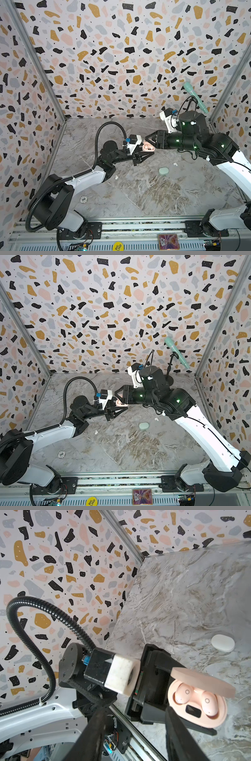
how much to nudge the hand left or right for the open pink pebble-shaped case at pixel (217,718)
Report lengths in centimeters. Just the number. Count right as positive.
+7.4
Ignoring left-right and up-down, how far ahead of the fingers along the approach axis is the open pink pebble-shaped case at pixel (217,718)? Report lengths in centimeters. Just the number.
1.7
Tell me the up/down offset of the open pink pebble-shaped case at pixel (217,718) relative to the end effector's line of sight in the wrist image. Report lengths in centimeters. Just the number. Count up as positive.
-3.1
